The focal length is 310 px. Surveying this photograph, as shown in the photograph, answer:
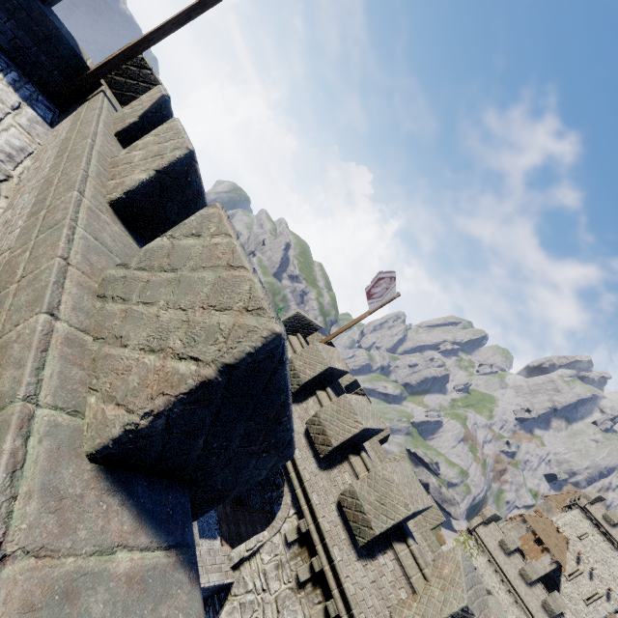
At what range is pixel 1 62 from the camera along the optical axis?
509cm

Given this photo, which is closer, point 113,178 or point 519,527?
point 113,178

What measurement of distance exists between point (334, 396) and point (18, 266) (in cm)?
1059

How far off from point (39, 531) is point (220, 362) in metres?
0.77

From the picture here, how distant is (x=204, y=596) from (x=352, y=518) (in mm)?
5042

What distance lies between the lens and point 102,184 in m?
3.15

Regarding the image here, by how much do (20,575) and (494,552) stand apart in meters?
53.4

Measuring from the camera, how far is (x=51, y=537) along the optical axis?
1.02 metres

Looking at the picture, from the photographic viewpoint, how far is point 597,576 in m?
42.4

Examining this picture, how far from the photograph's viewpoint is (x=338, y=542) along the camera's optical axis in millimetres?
8844

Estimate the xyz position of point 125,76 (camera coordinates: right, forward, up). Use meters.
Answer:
(-3.82, 6.42, 4.82)

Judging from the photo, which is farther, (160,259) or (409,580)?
(409,580)

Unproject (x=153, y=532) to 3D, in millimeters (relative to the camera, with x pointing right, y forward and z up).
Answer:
(-694, 1375, -995)

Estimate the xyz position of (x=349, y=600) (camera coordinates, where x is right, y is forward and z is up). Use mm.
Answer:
(1040, 8016, -7552)

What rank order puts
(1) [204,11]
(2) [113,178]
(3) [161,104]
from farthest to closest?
(1) [204,11], (3) [161,104], (2) [113,178]

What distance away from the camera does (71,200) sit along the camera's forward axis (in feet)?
8.01

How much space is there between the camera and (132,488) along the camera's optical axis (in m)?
1.41

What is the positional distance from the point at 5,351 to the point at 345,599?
1027 centimetres

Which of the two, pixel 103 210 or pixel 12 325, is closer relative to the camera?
pixel 12 325

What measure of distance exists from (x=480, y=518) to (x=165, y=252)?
53.3 meters

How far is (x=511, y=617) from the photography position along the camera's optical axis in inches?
1383

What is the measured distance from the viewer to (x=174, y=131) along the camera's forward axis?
11.3 ft

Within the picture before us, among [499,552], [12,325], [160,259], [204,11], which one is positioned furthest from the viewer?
[499,552]
